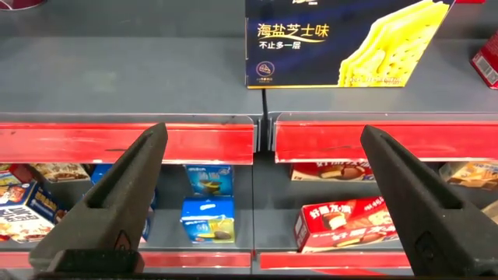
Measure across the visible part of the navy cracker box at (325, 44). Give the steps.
Physical span ≈ 15.6 cm
Opposite edges: (245, 44), (429, 44)
Span in pixels = 429 - 245 = 184 px
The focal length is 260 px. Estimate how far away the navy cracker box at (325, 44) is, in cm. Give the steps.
Distance from the camera = focal length × physical span / span in pixels = 260 × 15.6 / 184 = 22.0 cm
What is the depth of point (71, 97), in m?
0.25
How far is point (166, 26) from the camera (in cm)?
33.3
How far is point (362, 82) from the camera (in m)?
0.25
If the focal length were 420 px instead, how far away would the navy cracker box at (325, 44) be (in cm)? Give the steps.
Distance from the camera = focal length × physical span / span in pixels = 420 × 15.6 / 184 = 35.6 cm
